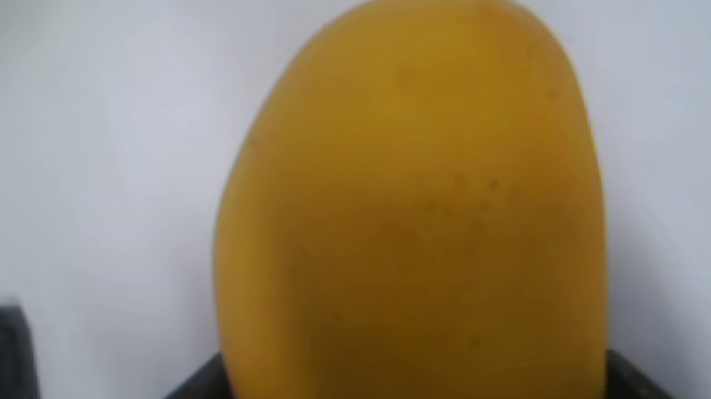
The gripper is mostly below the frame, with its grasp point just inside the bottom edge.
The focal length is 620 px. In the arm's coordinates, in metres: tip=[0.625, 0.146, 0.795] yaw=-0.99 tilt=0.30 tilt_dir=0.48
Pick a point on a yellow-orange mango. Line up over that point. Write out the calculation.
Yellow-orange mango: at (416, 263)
Where the gripper would land: (420, 396)
Error right in the picture ~ -0.002 m
Error up in the picture ~ 0.029 m
Picture right, in the arm's axes = (cos(yaw), sin(yaw)) = (cos(-0.99), sin(-0.99)) = (0.549, -0.836)
Picture up, in the arm's axes = (-sin(yaw), cos(yaw)) = (0.836, 0.549)
Move = error right * picture right + error up * picture up = -0.002 * (0.549, -0.836) + 0.029 * (0.836, 0.549) = (0.023, 0.018) m
Target = tip + move = (0.625, 0.146) + (0.023, 0.018) = (0.648, 0.164) m
Length of the move = sqrt(0.023**2 + 0.018**2) = 0.029 m
Lined up to begin with (within 0.02 m)? 0.029 >= 0.02, so no
